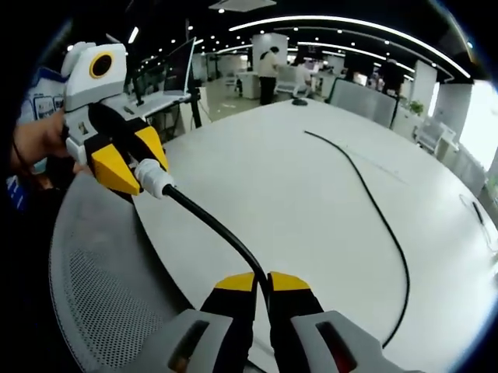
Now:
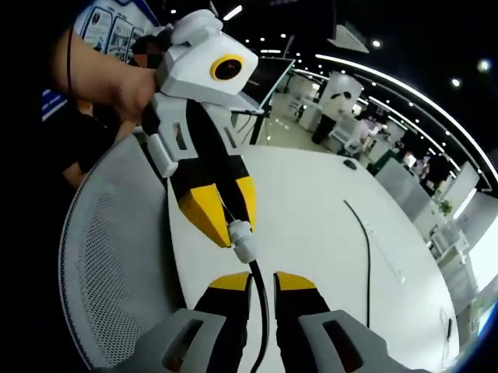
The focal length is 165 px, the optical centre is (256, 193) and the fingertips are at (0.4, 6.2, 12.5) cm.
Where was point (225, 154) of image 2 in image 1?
[122, 121]
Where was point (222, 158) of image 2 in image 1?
[120, 124]
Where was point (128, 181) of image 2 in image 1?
[91, 206]
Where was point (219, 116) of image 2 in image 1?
[117, 102]
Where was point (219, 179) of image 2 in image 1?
[119, 139]
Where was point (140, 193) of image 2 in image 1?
[107, 213]
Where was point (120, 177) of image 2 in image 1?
[82, 205]
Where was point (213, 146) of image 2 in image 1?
[112, 121]
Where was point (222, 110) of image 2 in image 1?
[119, 98]
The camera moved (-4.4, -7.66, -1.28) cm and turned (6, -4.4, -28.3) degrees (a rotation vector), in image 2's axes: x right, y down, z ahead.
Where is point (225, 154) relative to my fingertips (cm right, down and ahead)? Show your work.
In image 1: (122, 121)
Lens distortion: too large to triangulate
Estimated depth ≈ 13.3 cm
Right of the camera ≈ -2.6 cm
Down from the camera ≈ -3.3 cm
Offset = (right, down, depth) − fingertips = (-2.6, -3.3, 13.3) − (0.4, 6.2, 12.5) = (-3.0, -9.5, 0.8) cm
Would closing now pinch that exact spot? no
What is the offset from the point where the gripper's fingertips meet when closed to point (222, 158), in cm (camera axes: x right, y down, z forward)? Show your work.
In image 1: (120, 124)
Lens distortion: too large to triangulate
Estimated depth ≈ 13.3 cm
Right of the camera ≈ -2.9 cm
Down from the camera ≈ -2.9 cm
Offset = (right, down, depth) − fingertips = (-2.9, -2.9, 13.3) − (0.4, 6.2, 12.5) = (-3.3, -9.1, 0.8) cm
Would closing now pinch that exact spot? no
